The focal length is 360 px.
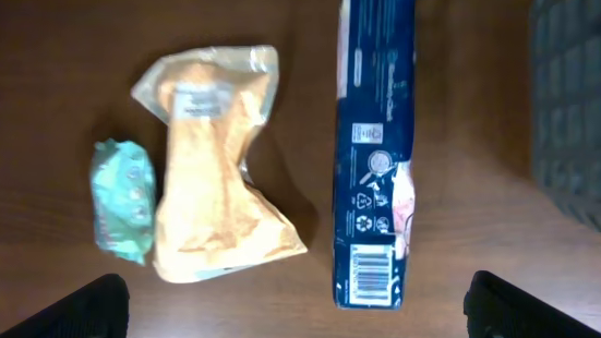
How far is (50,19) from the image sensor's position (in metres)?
0.37

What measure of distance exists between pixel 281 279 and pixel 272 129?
0.15 meters

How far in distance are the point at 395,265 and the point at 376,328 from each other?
0.11m

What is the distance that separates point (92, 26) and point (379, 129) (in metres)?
0.32

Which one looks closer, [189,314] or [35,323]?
[35,323]

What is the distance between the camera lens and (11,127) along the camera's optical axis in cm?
38.4

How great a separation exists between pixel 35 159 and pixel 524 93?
1.608 ft

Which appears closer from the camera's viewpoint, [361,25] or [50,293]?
[361,25]

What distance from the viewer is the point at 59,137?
37.6 cm

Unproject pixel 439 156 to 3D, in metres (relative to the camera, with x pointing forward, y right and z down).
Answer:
(0.320, 0.127, -0.011)

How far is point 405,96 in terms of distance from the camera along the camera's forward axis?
0.835 feet

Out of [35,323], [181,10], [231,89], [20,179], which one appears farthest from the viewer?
[20,179]

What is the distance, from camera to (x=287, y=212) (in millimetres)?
343

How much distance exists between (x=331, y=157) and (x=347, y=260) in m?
0.11

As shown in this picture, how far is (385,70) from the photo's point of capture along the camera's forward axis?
0.25 m

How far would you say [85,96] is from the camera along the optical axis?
37.0 centimetres

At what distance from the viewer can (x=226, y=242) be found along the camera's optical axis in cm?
32.2

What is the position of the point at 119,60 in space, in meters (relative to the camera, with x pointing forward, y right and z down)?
(0.362, -0.184, -0.110)

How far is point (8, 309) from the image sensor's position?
39.4cm

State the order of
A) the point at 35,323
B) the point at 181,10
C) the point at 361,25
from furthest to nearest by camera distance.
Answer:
the point at 181,10 → the point at 361,25 → the point at 35,323

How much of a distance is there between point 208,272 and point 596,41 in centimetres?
33.9

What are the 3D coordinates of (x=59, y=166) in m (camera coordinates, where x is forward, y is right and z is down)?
(0.377, -0.254, -0.003)

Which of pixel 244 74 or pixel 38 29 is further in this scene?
pixel 38 29
